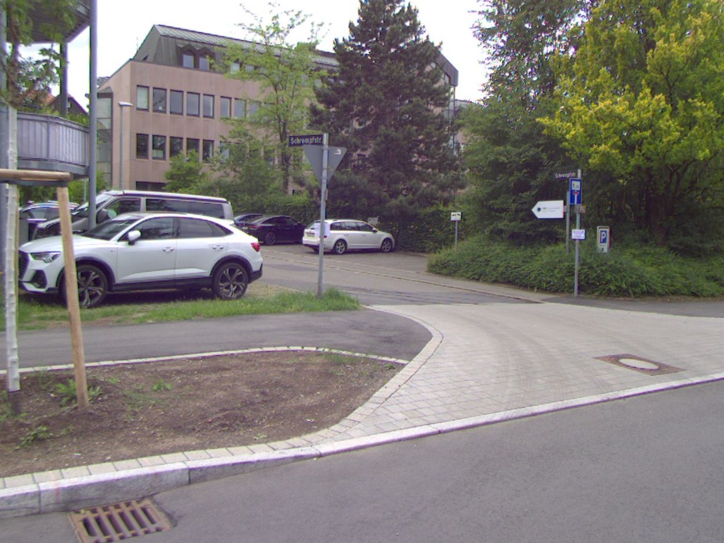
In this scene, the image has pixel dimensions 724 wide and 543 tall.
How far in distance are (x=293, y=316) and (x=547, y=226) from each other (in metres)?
11.6

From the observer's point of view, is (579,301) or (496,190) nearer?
(579,301)

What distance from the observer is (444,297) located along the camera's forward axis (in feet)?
44.2

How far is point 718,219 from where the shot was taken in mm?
19319

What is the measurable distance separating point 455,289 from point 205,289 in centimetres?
626

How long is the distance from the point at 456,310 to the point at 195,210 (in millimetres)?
5060

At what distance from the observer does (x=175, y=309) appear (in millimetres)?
9409

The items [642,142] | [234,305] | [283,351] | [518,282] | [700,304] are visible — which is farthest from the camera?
[518,282]

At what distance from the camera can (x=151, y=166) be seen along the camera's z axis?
157ft

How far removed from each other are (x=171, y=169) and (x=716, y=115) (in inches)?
1422

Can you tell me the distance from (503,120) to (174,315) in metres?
13.7

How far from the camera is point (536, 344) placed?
27.5ft

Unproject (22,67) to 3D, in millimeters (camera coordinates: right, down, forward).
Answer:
(-2572, -1482, 4474)

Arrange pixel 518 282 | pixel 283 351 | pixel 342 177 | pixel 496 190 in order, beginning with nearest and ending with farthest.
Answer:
pixel 283 351 → pixel 518 282 → pixel 496 190 → pixel 342 177

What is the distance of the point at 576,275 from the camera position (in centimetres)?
1638

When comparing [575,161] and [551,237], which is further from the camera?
[551,237]

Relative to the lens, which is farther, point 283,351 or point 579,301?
point 579,301

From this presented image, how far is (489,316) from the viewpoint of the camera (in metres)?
10.6

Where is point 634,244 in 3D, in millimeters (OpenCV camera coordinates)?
(7490, -740, 17751)

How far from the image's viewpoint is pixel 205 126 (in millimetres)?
50331

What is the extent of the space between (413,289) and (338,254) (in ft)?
32.9

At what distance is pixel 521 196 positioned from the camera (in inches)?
747

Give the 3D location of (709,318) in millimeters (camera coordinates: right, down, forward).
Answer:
(6525, 837, 12257)
